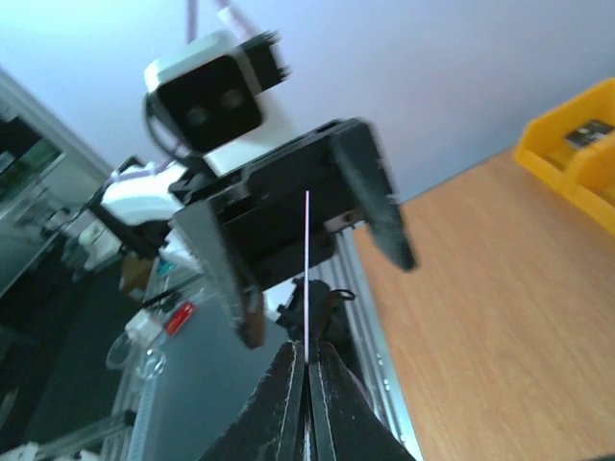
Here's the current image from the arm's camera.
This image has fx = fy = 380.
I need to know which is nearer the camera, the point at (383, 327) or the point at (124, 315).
The point at (383, 327).
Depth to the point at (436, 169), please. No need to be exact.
811 mm.
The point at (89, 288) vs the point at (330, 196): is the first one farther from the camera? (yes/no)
Yes.
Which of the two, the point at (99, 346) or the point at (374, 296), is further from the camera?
The point at (99, 346).
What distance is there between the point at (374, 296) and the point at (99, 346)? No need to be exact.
2544 mm.
